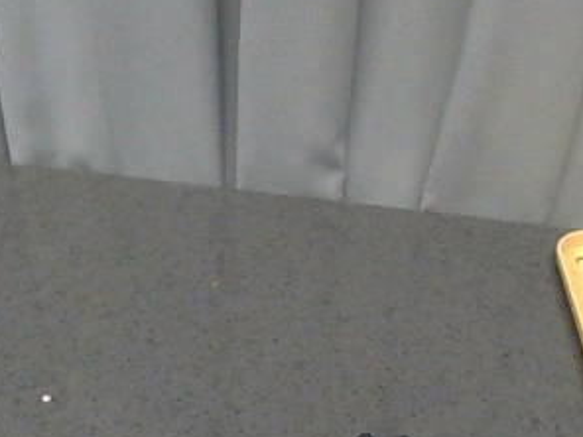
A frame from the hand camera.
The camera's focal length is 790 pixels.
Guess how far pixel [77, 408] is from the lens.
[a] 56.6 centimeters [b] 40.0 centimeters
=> [b]
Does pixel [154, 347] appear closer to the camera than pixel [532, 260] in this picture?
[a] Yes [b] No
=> [a]
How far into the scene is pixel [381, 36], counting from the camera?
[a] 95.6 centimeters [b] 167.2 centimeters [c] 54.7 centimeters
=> [c]
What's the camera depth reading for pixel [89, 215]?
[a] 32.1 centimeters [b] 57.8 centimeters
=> [b]
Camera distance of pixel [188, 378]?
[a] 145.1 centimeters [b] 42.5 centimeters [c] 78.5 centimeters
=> [b]
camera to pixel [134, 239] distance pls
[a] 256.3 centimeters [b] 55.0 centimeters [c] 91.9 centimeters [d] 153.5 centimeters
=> [b]
